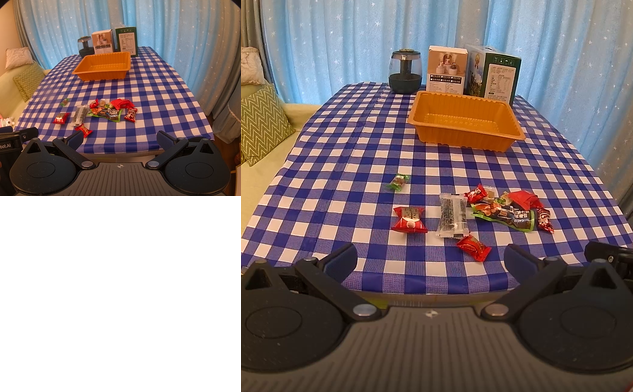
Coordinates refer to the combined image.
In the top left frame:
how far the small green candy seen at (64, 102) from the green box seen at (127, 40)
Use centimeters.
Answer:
Around 50.9 centimeters.
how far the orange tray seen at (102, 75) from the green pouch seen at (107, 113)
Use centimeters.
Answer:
Around 22.6 centimeters.
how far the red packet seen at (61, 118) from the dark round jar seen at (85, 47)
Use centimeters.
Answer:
Around 66.4 centimeters.
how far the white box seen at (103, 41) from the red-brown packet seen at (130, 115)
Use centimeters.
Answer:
Around 60.7 centimeters.
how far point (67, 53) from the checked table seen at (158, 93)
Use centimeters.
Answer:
Around 121.5 centimeters.
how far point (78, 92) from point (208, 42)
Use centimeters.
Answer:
Around 115.5 centimeters.
